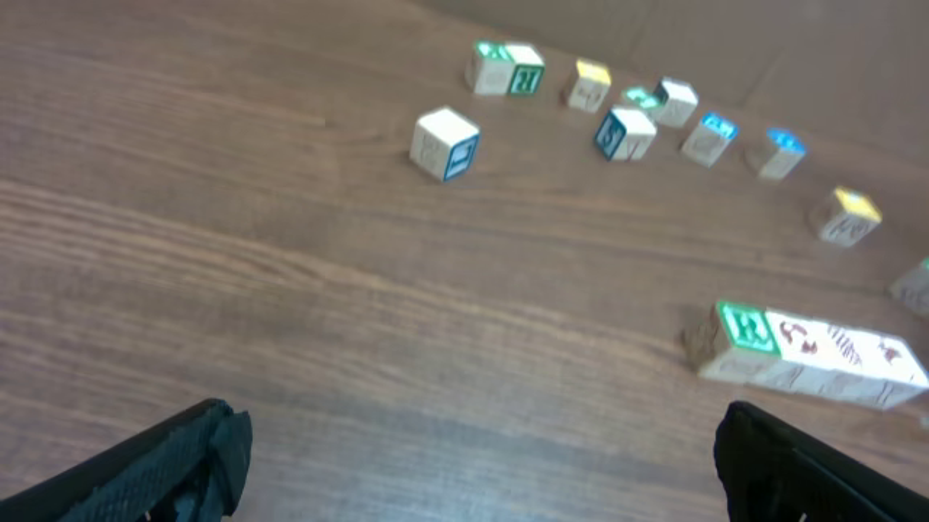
Is the pale football-picture cube located at (446,135) more than 7 cm wide, edge to edge?
1: No 2: Yes

1

